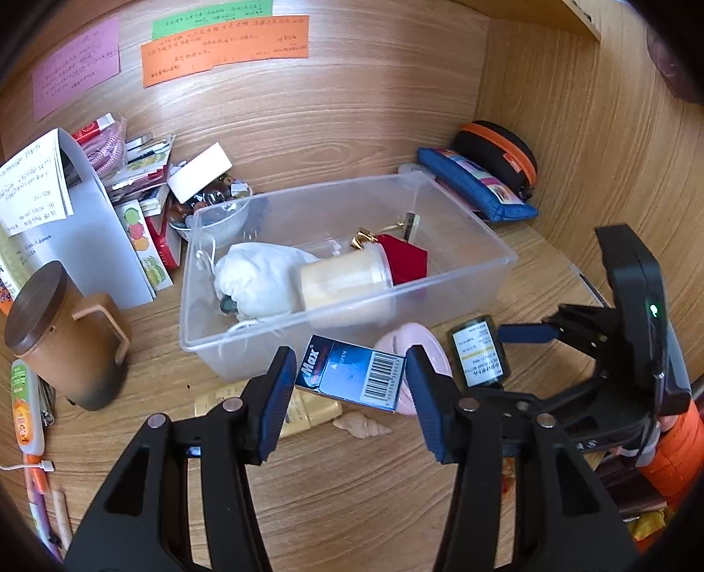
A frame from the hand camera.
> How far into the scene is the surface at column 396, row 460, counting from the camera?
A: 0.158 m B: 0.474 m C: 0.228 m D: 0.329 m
A: 0.158 m
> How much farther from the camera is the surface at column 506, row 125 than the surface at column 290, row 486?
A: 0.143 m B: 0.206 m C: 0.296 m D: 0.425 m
B: 0.206 m
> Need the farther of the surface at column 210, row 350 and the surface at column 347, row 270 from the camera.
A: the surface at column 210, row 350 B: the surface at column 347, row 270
B: the surface at column 347, row 270
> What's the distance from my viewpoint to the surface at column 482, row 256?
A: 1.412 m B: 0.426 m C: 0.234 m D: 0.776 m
C: 0.234 m
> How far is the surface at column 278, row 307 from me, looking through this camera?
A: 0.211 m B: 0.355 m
A: 0.211 m
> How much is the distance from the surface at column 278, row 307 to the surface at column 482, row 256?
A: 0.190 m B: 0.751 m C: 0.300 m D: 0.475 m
A: 0.190 m
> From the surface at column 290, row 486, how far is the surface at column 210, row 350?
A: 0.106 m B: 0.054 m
A: 0.106 m
